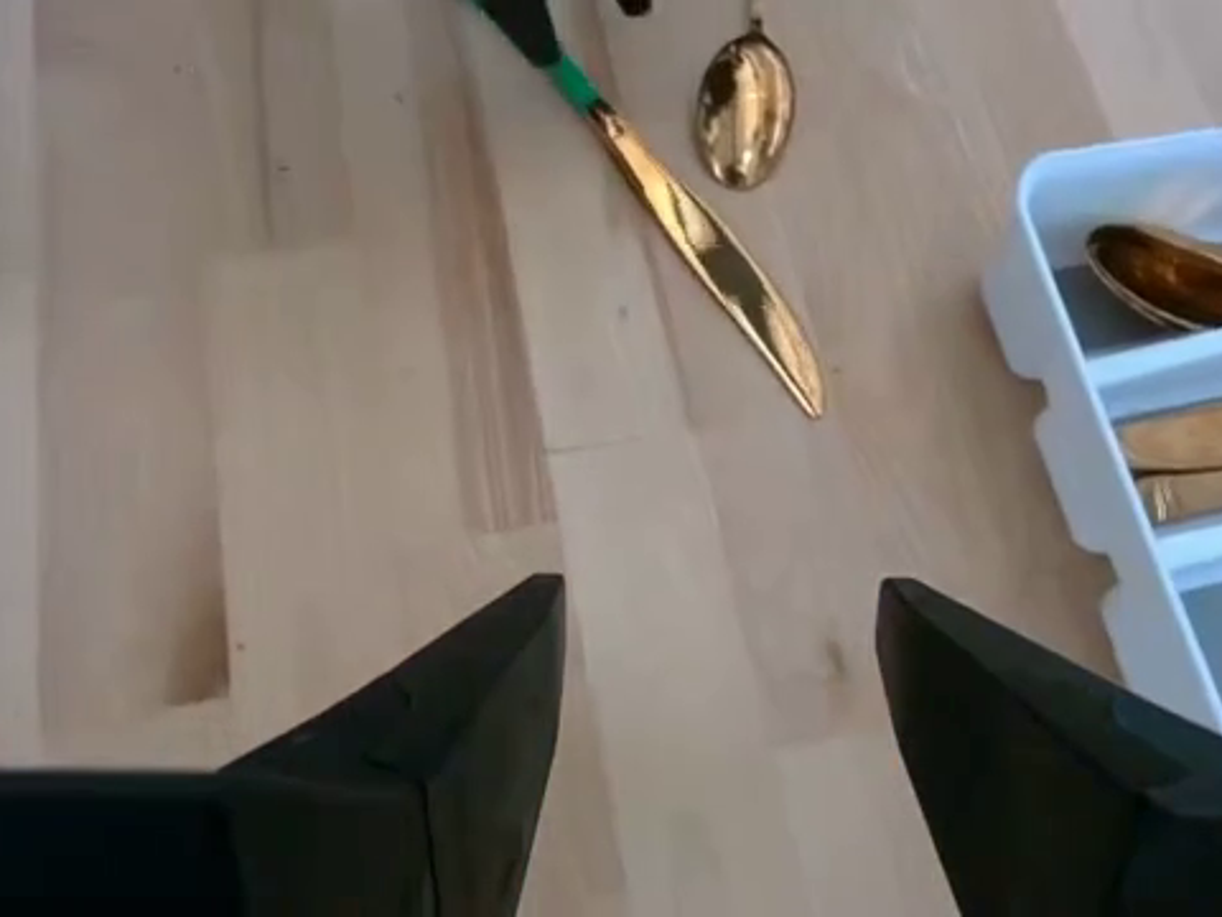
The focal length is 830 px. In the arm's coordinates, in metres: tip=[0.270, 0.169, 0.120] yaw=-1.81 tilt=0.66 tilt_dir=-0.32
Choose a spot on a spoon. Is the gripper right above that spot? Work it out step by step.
Spoon: pixel (749, 90)
Spot straight below the gripper: (657, 663)
Gap right in the image ≈ 0.032 m
Gap up in the image ≈ 0.196 m
Image right, in the arm's axes = (cos(yaw), sin(yaw)) = (cos(-1.81), sin(-1.81)) = (-0.237, -0.972)
Image up, in the arm's axes = (-sin(yaw), cos(yaw)) = (0.972, -0.237)
Move = gap right · image right + gap up · image up = 0.032 · (-0.237, -0.972) + 0.196 · (0.972, -0.237) = (0.183, -0.078) m
Target = tip + move = (0.270, 0.169) + (0.183, -0.078) = (0.453, 0.091) m
Distance to move = √(0.183² + (-0.078)²) = 0.199 m
Lined up (within 0.02 m)? 0.199 ≥ 0.02, so no
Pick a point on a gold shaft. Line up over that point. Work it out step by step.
Gold shaft: pixel (703, 240)
Spot straight below the gripper: (657, 663)
Gap right in the image ≈ 0.016 m
Gap up in the image ≈ 0.138 m
Image right, in the arm's axes = (cos(yaw), sin(yaw)) = (cos(-1.81), sin(-1.81)) = (-0.237, -0.972)
Image up, in the arm's axes = (-sin(yaw), cos(yaw)) = (0.972, -0.237)
Move = gap right · image right + gap up · image up = 0.016 · (-0.237, -0.972) + 0.138 · (0.972, -0.237) = (0.130, -0.048) m
Target = tip + move = (0.270, 0.169) + (0.130, -0.048) = (0.400, 0.121) m
Distance to move = √(0.130² + (-0.048)²) = 0.139 m
Lined up to begin with (within 0.02 m)? 0.139 ≥ 0.02, so no
